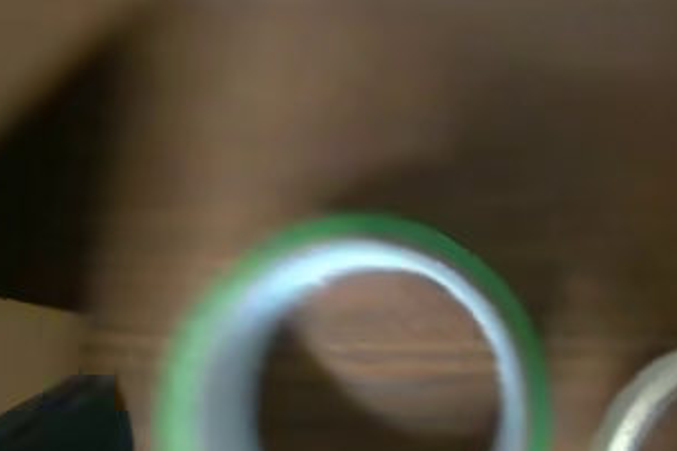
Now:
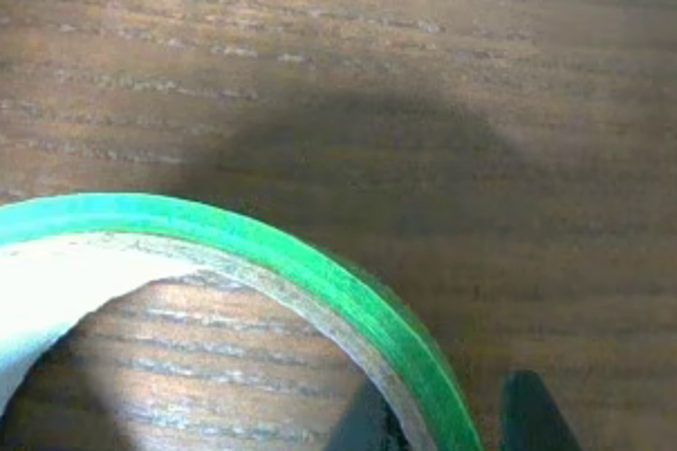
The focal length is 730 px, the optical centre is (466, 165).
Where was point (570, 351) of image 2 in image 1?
[530, 243]
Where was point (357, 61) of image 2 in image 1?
[382, 91]
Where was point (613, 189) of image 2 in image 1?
[545, 146]
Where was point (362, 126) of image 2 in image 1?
[390, 129]
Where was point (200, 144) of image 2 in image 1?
[297, 153]
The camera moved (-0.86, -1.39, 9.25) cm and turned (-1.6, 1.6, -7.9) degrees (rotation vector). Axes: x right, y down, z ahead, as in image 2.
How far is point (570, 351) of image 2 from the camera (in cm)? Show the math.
In image 1: (530, 243)
Lens distortion: small
Without the rotation = (530, 243) rotated by (1.6, -1.6, 7.9) degrees = (500, 229)
Parallax in y = 229 - 351 = -122 px
Pixels from centre = 229 - 165 = 64 px
Depth = (focal length × move down - pixels from centre × move ahead) / parallax = (730 × (-1.39) - 64 × 9.25) / (-122) = (-1014.7 - 592) / (-122) = -1606.7 / (-122) = 13.2 cm
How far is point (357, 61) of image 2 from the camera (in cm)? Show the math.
In image 1: (382, 91)
Lens distortion: small
Without the rotation = (382, 91) rotated by (1.6, -1.6, 7.9) degrees = (373, 58)
Parallax in x = 373 - 357 = 16 px
Pixels from centre = 373 - 466 = -93 px
Depth = (focal length × move right - pixels from centre × move ahead) / parallax = (730 × (-0.86) - (-93) × 9.25) / 16 = (-627.8 - (-860.25)) / 16 = 232.45 / 16 = 14.5 cm
